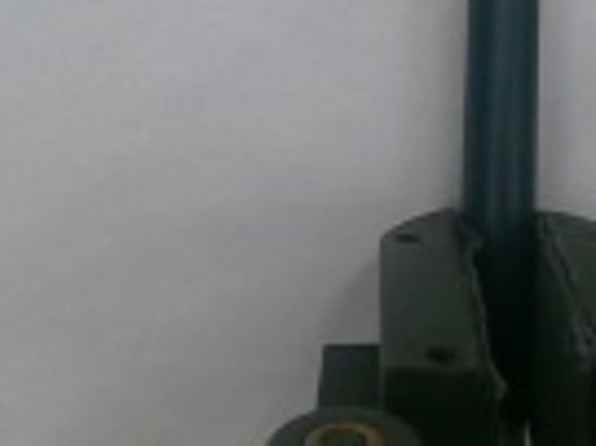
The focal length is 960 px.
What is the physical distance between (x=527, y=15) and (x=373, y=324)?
0.040 m

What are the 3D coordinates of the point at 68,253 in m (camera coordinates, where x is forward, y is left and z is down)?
(0.112, 0.026, 0.004)

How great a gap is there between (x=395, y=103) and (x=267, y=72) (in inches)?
0.57

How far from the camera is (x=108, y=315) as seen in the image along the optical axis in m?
0.112

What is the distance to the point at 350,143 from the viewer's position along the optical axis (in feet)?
0.355

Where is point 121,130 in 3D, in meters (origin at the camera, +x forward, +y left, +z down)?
(0.110, 0.019, -0.010)

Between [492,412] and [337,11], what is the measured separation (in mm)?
52

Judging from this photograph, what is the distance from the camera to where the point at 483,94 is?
89 mm

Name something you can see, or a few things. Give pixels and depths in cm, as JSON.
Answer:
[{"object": "pen", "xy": [505, 24], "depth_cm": 8.8}]

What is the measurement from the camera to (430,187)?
0.108 m

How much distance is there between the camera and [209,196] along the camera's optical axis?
0.110m

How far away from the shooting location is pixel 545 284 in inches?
3.39

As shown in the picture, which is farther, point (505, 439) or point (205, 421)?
point (205, 421)

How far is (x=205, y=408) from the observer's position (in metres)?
0.113

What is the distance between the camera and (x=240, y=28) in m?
0.108

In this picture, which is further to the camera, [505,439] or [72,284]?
[72,284]

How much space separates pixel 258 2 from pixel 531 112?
0.111ft
